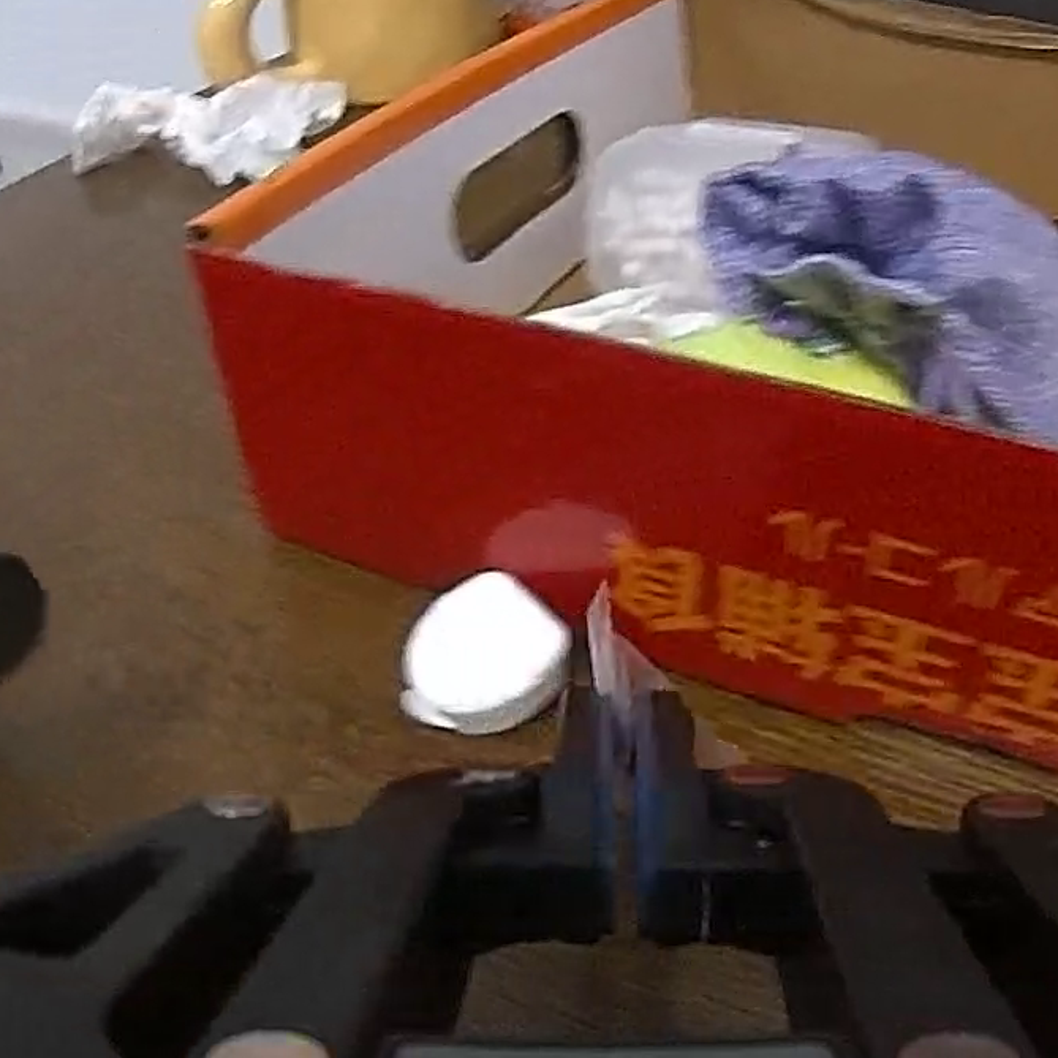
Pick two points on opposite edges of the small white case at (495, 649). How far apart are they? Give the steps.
Real size ≈ 3.0 cm
Edge pixels: (429, 726), (540, 598)
Size in pixels = √((540 − 429)² + (726 − 598)²) = 169 px
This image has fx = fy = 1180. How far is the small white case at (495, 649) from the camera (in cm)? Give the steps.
Distance from the camera = focal length × real size ÷ size in pixels = 1180 × 3.0 ÷ 169 = 20.9 cm
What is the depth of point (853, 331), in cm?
22.0
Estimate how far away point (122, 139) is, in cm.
44.6
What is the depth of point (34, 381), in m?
0.308
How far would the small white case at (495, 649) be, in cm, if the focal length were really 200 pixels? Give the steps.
Distance from the camera = focal length × real size ÷ size in pixels = 200 × 3.0 ÷ 169 = 3.6 cm
